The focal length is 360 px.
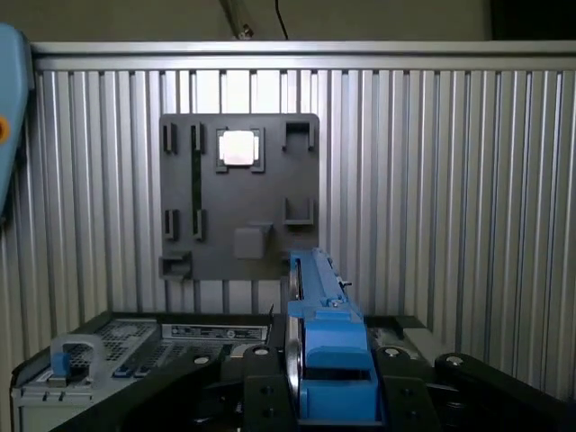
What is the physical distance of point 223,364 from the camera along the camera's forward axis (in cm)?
11.6

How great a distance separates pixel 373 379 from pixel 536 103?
506mm

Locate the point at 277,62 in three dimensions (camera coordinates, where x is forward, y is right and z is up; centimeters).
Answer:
(45.6, -1.3, 20.4)

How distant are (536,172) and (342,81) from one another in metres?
0.283

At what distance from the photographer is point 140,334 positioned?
42.6cm

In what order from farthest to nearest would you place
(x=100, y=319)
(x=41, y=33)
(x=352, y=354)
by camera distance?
(x=41, y=33)
(x=100, y=319)
(x=352, y=354)

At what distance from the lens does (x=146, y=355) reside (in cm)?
38.1

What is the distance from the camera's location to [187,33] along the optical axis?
122.9cm

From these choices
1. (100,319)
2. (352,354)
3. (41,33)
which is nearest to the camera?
(352,354)

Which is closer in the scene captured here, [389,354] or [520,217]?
[389,354]

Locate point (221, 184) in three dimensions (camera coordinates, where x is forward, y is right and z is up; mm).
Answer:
(458, -84, 46)

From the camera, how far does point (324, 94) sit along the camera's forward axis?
18.10 inches

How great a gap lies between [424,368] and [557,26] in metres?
1.472

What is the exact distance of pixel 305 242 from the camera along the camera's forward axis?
46.3 centimetres

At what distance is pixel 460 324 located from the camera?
1.560 feet

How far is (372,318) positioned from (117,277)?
341 mm

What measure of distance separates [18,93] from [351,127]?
40.8 cm

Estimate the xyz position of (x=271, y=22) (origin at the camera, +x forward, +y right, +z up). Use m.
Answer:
(1.207, -0.055, 0.676)

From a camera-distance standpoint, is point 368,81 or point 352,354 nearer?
point 352,354

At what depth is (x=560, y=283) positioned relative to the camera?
472 mm

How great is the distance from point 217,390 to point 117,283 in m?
0.418

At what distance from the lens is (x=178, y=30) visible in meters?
1.230

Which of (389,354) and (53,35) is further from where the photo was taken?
(53,35)
